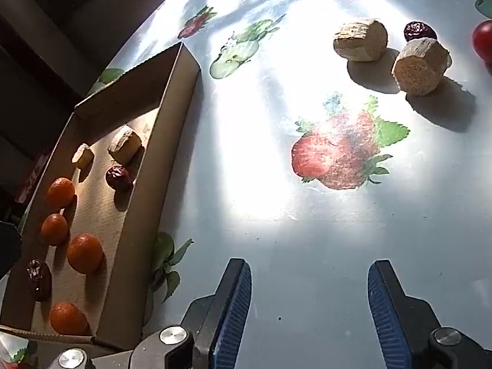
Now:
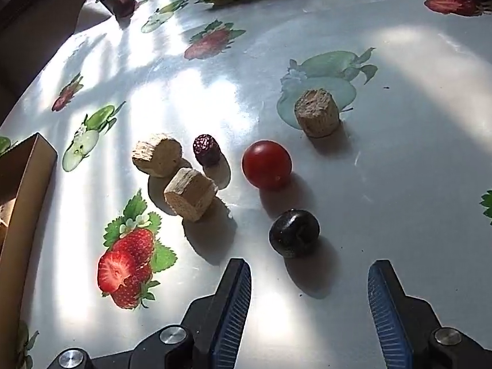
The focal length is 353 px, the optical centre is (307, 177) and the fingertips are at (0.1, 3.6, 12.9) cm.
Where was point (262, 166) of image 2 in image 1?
out of view
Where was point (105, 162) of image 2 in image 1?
[274, 64]
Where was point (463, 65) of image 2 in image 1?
out of view
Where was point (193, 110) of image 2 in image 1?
[381, 12]
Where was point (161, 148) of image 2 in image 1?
[372, 29]
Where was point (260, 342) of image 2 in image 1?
out of view
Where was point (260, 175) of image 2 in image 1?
out of view
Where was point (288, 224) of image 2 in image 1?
out of view
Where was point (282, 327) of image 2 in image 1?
out of view
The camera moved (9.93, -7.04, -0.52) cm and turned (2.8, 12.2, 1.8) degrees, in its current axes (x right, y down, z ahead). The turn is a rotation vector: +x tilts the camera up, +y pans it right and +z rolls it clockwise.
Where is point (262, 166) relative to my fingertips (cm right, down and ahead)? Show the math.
Match in image 1: out of view, so can't triangulate
Depth by eye ≈ 20.8 cm
Right of the camera = (x − centre x) × depth / focal length = (262 − 307) × 20.8 / 353 = -2.7 cm
Down from the camera = (y − centre y) × depth / focal length = (166 − 177) × 20.8 / 353 = -0.6 cm
Offset = (right, down, depth) − fingertips = (-2.7, -0.6, 20.8) − (0.1, 3.6, 12.9) = (-2.8, -4.2, 7.9) cm
Between the fingers? no
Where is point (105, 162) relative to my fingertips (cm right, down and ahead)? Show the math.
Match in image 1: (274, 64)
Lens distortion: too large to triangulate
Depth by eye ≈ 29.6 cm
Right of the camera ≈ -19.2 cm
Down from the camera ≈ -1.4 cm
Offset = (right, down, depth) − fingertips = (-19.2, -1.4, 29.6) − (0.1, 3.6, 12.9) = (-19.3, -5.0, 16.7) cm
Between the fingers? no
